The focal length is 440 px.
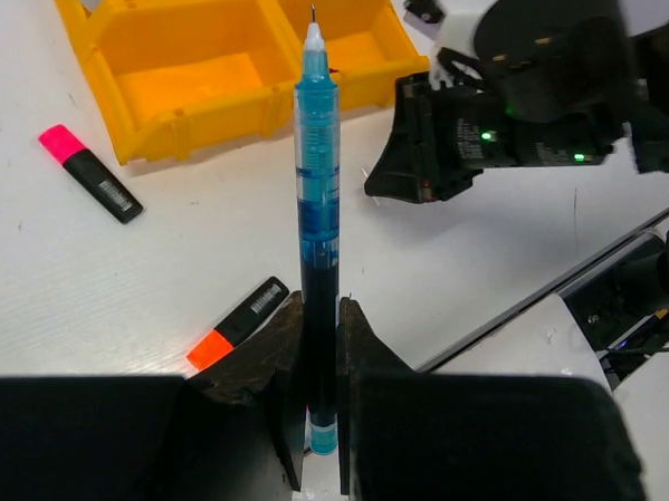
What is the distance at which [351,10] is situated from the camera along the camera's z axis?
50.0 cm

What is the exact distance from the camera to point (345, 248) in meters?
0.45

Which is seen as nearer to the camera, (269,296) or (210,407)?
(210,407)

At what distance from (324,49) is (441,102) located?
0.26 m

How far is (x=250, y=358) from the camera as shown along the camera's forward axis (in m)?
0.09

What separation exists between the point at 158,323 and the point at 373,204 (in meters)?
0.24

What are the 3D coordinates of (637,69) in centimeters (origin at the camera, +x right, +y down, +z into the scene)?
(15.8, -9.4, 22.4)

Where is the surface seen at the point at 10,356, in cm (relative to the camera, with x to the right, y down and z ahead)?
(-25.3, 8.3, 34.2)

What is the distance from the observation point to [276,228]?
0.44m

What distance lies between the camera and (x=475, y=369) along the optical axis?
43.8cm

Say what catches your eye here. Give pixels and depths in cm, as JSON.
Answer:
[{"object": "blue pen", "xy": [318, 185], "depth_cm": 9.4}]

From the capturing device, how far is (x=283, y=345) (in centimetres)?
9.7

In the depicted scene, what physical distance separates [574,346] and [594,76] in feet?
1.14

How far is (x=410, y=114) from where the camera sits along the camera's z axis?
336mm

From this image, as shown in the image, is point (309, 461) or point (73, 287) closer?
point (309, 461)

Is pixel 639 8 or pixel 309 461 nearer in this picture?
pixel 309 461

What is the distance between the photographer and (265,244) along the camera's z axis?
427 millimetres

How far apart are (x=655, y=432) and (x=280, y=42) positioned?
1.904 ft
